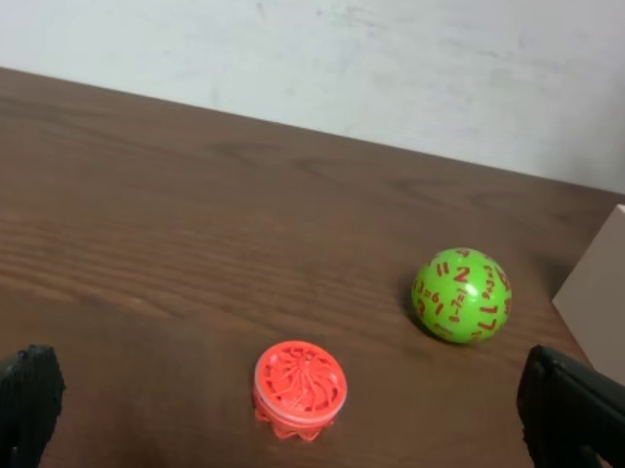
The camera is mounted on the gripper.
**Would pushing the orange toy to the left, as seen from the camera, move it toward the green numbered ball?**
no

**Is a leftward move in the image the correct choice for getting from the orange toy to the green numbered ball?**
no

